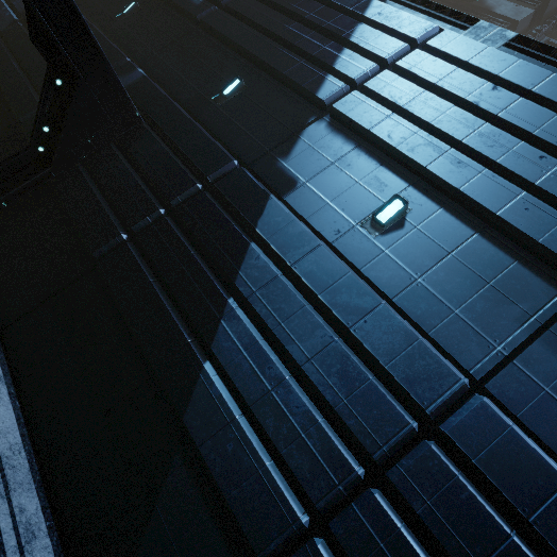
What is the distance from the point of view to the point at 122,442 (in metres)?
5.14

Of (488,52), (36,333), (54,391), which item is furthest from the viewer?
(488,52)

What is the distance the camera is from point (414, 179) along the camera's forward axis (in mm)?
6676

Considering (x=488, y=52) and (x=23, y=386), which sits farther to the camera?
(x=488, y=52)

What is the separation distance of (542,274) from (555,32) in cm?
3270

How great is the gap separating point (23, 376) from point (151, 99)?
284 inches

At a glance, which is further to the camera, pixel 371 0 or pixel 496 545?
pixel 371 0

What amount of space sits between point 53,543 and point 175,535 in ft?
5.75

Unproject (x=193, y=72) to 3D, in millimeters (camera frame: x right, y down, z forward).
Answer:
(-2350, -5664, 9656)

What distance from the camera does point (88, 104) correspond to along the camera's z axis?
756cm

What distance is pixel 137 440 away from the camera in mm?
5121

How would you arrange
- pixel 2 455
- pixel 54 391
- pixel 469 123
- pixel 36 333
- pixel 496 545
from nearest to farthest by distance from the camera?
pixel 496 545
pixel 2 455
pixel 54 391
pixel 36 333
pixel 469 123

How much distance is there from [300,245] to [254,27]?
7663 millimetres

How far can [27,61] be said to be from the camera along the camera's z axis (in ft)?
36.7

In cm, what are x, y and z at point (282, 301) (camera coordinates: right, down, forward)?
(6, 39, 563)

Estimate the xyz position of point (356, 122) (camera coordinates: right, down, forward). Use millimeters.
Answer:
(1638, -3267, 7372)

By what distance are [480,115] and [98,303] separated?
27.5 ft

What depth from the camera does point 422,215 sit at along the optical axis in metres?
6.26

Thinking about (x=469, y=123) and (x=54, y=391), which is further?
(x=469, y=123)

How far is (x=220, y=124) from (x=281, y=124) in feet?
4.98

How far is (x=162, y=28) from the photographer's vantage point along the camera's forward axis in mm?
11152

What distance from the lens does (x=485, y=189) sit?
6045mm

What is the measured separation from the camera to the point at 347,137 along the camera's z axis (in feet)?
24.6
